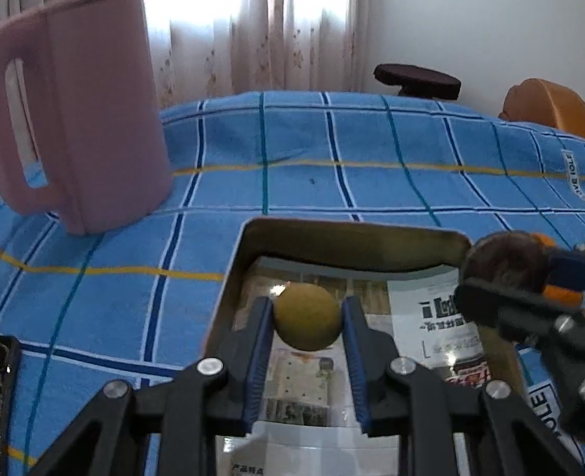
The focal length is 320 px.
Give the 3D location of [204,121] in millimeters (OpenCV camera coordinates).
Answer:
(-107, -139, 354)

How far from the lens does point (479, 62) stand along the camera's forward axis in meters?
1.82

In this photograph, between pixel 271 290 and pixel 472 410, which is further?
pixel 271 290

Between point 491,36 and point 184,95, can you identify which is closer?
point 184,95

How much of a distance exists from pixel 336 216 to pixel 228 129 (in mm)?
174

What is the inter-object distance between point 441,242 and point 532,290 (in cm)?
9.4

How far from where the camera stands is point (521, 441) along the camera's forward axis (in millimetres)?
47

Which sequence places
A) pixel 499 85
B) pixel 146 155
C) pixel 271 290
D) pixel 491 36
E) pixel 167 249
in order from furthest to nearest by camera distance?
pixel 499 85, pixel 491 36, pixel 146 155, pixel 167 249, pixel 271 290

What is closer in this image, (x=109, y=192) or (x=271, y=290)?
(x=271, y=290)

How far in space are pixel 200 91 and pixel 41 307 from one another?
1.06m

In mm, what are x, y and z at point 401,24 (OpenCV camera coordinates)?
(831, -1646, 1936)

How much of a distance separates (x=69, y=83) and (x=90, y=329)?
18.3cm

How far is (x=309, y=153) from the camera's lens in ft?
1.12

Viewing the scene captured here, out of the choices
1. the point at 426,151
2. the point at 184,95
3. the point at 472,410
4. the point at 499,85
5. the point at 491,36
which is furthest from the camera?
the point at 499,85

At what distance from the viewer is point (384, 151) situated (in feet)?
1.13

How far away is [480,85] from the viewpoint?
6.298ft

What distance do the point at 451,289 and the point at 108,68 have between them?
0.31m

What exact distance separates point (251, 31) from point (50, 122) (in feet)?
3.90

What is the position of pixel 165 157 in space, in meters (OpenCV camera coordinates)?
(-0.132, -0.081, 0.300)

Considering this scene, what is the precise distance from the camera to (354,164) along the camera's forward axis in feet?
1.10

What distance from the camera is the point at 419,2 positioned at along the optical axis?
69.56 inches

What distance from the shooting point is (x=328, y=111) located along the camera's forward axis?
352 mm

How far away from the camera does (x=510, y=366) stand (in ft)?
0.40
